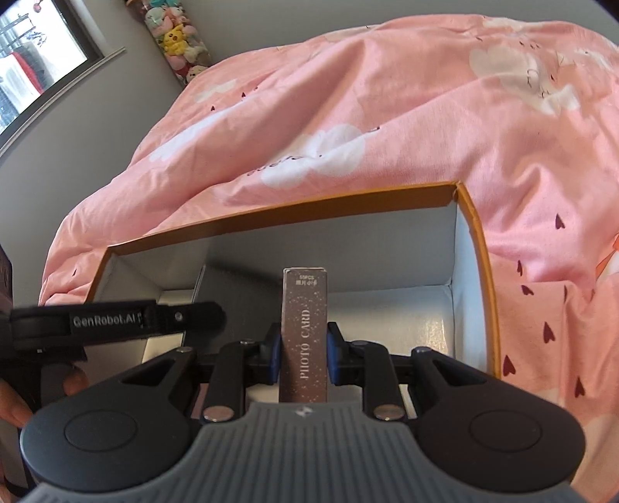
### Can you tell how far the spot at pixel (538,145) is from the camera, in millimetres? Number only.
205

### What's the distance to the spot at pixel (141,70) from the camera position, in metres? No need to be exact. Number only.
1.28

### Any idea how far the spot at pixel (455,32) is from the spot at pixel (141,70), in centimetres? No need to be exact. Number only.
177

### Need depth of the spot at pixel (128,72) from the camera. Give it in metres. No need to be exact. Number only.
1.20

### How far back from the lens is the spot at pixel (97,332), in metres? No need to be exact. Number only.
0.11

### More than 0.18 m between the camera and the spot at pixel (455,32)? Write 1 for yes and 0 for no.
1

